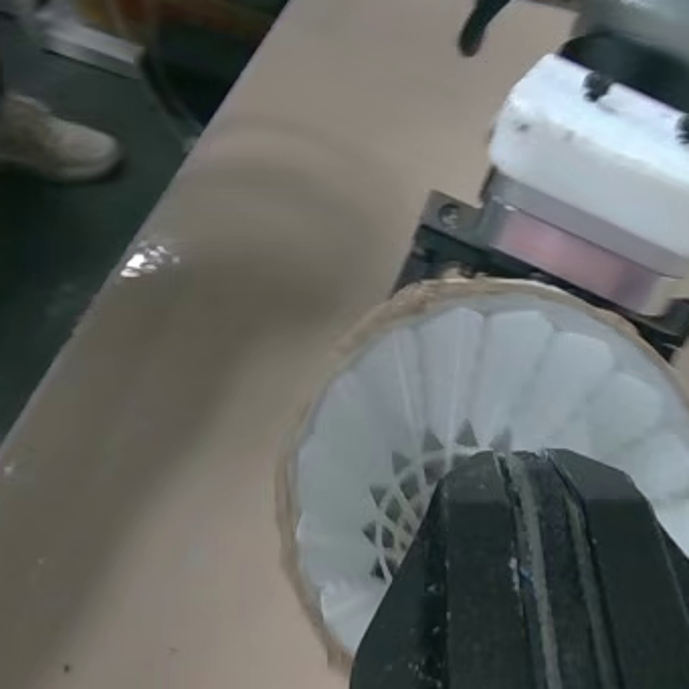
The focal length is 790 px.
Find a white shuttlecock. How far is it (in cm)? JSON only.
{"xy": [459, 370], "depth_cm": 12.8}
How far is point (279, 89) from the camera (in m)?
0.37
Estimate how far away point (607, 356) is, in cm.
12.3
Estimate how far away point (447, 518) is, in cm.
7.2
